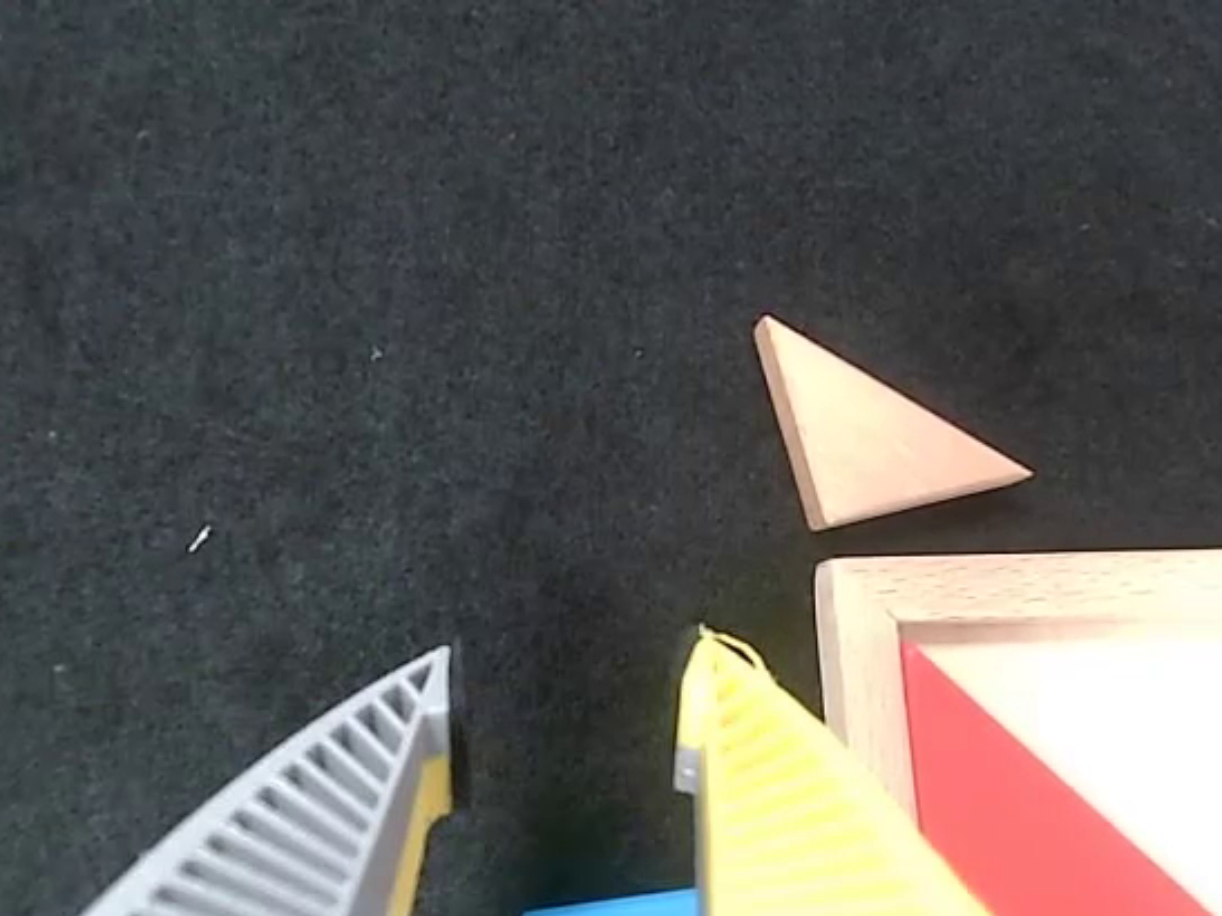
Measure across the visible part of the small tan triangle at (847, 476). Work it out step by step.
Physical span ≈ 2.4 cm
Edges: (817, 529), (897, 394)
Span in pixels = √((897 − 817)² + (529 − 394)²) = 157 px
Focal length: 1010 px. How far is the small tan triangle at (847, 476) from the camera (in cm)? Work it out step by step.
Depth = focal length × physical span ÷ span in pixels = 1010 × 2.4 ÷ 157 = 15.4 cm
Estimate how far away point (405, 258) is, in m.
0.17
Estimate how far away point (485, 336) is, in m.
0.17
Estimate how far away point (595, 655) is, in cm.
15.5
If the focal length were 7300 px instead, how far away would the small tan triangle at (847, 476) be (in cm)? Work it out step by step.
Depth = focal length × physical span ÷ span in pixels = 7300 × 2.4 ÷ 157 = 111.6 cm
